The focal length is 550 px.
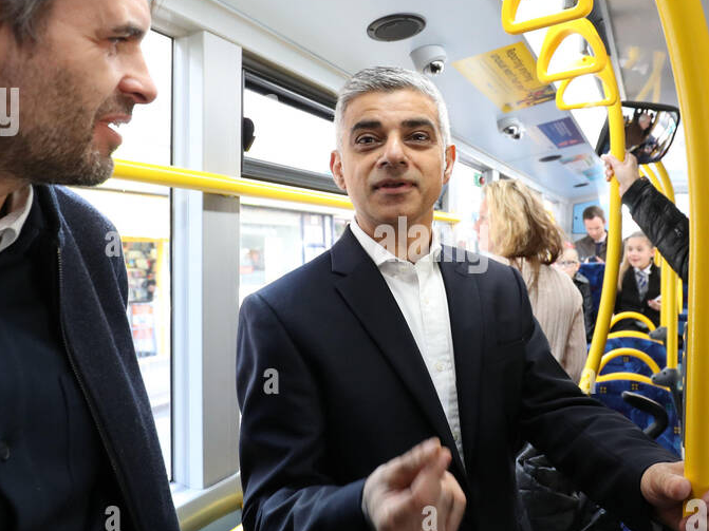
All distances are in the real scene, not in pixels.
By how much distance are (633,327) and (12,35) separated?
13.6 ft

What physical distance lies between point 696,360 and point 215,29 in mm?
1866

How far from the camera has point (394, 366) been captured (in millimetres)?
945

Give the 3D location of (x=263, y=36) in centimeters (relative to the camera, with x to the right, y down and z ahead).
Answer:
(-31, -84, 217)

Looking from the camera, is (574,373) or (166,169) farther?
(574,373)

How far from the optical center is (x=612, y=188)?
1.77 metres

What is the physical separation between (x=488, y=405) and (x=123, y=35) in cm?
82

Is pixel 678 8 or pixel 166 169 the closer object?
pixel 678 8

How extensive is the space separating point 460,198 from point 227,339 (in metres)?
2.36

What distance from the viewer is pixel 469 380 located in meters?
0.99

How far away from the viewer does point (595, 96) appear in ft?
11.0

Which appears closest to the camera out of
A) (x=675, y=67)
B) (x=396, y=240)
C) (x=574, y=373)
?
(x=675, y=67)

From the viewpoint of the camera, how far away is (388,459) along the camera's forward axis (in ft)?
3.10

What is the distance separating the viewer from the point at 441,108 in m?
1.19

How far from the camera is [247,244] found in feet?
7.71

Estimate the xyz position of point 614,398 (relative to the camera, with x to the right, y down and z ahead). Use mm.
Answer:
(1297, 661, 2541)

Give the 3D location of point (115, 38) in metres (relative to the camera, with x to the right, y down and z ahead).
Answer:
(-0.32, -0.31, 0.83)

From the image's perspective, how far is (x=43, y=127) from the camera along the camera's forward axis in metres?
0.79

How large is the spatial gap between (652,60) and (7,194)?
2.88 meters

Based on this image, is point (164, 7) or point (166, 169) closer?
point (166, 169)

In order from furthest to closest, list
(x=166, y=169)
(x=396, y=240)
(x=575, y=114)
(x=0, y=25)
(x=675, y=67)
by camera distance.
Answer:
(x=575, y=114)
(x=166, y=169)
(x=396, y=240)
(x=0, y=25)
(x=675, y=67)

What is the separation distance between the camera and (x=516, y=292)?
1.10 metres

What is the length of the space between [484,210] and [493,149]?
1896mm
